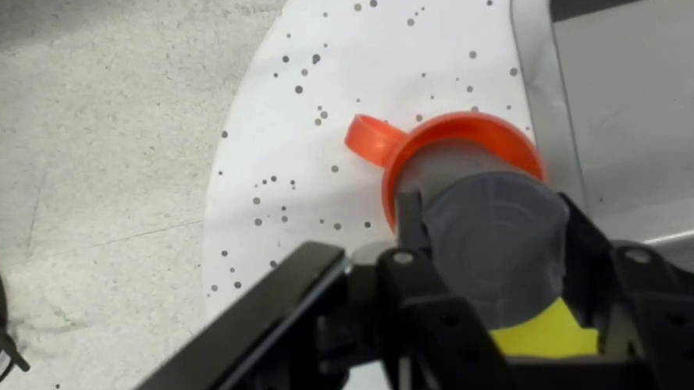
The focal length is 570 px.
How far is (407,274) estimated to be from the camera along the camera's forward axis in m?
0.12

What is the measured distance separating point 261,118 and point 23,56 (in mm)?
750

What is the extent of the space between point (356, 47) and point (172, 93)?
2.135ft

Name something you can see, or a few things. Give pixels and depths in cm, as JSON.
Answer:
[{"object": "cup", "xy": [495, 132], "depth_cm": 21.0}, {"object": "white speckled counter", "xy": [363, 41], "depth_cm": 22.8}]

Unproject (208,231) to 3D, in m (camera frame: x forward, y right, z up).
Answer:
(0.258, -0.060, -0.016)

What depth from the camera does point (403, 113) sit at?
23.3 centimetres

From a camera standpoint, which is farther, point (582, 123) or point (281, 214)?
point (582, 123)

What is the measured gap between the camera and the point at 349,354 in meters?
0.12

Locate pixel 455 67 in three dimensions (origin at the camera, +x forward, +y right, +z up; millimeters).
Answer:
(226, 44, 52)

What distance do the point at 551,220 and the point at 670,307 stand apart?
51 mm

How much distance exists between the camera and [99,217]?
893 millimetres

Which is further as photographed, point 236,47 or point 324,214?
point 236,47

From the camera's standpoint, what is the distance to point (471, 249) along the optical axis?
0.15 metres

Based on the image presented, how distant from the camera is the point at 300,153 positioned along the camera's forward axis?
0.24 meters

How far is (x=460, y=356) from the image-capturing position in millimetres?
89

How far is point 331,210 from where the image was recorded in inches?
9.77

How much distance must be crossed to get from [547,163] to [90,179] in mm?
797

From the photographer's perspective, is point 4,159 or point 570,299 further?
point 4,159
